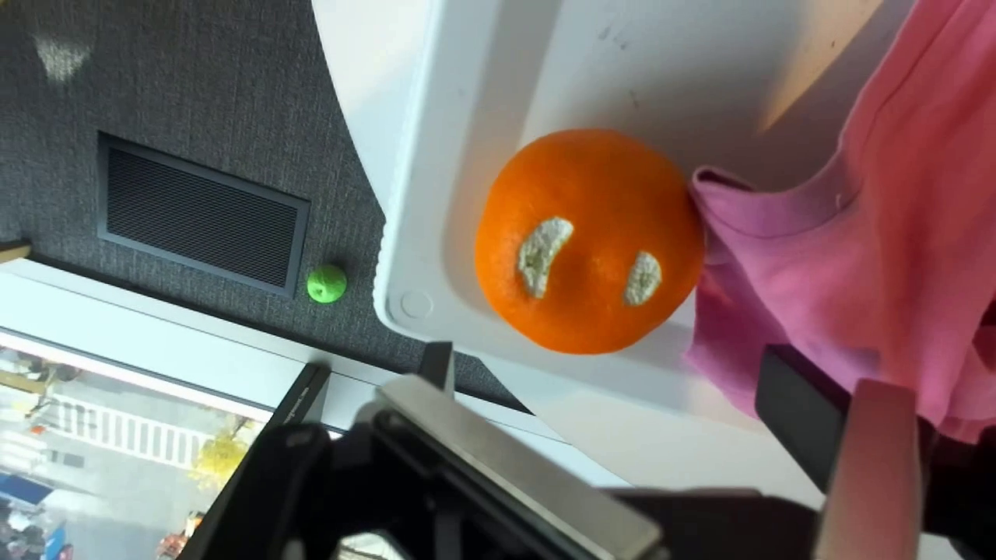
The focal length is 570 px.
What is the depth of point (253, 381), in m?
1.38
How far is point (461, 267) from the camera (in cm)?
23.1
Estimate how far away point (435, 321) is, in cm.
24.1
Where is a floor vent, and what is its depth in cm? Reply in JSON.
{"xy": [203, 214], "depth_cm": 121.7}
